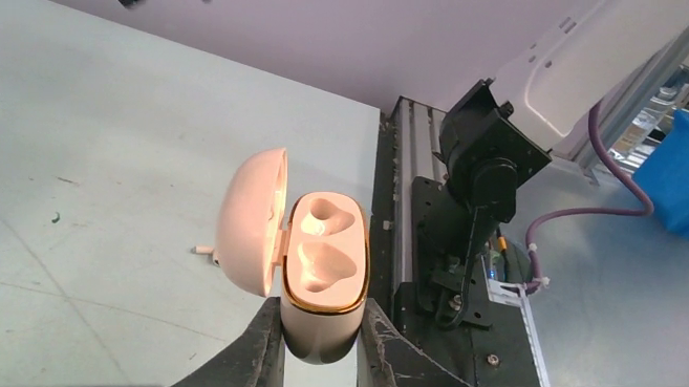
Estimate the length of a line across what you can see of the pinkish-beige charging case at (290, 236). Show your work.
Physical size ~ 4.8 cm
Edges: (236, 173), (361, 320)
Size in pixels = sqrt((361 - 236)**2 + (320 - 173)**2) = 193 px
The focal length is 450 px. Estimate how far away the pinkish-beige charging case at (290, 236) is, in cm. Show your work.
Distance from the camera = focal length * physical size / size in pixels = 450 * 4.8 / 193 = 11.2 cm
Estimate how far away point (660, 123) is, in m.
0.712
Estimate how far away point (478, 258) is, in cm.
44.1
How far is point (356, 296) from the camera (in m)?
0.110
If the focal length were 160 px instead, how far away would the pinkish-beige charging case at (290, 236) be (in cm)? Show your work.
Distance from the camera = focal length * physical size / size in pixels = 160 * 4.8 / 193 = 4.0 cm
